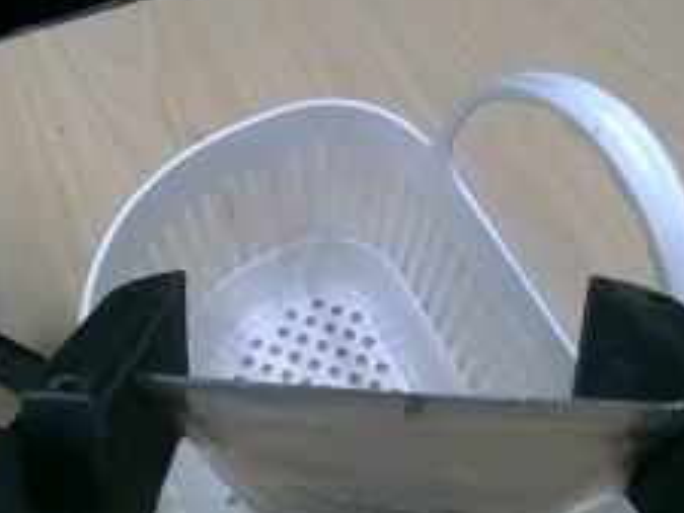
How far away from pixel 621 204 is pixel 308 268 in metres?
0.152

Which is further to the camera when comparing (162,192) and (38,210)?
(38,210)

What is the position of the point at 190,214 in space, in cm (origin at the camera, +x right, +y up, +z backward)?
(-4.7, 1.3, -20.4)

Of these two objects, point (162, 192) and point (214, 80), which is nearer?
point (162, 192)

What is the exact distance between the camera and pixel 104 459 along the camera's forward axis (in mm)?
67

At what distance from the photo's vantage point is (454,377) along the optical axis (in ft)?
0.783

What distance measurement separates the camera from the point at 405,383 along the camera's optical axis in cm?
25.8

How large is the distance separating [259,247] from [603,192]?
16.9cm

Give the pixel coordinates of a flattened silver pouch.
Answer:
(390, 487)

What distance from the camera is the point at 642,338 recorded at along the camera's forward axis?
8.6 cm

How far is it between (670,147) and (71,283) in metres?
0.288

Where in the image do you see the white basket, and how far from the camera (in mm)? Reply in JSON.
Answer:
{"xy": [345, 207], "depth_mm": 240}

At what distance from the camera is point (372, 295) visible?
269 millimetres

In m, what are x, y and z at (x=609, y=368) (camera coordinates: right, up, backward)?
(0.038, -0.016, -0.095)

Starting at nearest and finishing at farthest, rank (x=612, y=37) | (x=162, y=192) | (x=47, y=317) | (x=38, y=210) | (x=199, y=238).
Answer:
(x=162, y=192) < (x=199, y=238) < (x=47, y=317) < (x=38, y=210) < (x=612, y=37)

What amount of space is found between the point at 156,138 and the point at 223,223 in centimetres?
12.1

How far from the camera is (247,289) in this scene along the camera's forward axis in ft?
0.842

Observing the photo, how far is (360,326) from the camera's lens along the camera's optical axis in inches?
10.62

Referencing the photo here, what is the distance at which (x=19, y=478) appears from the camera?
60 mm
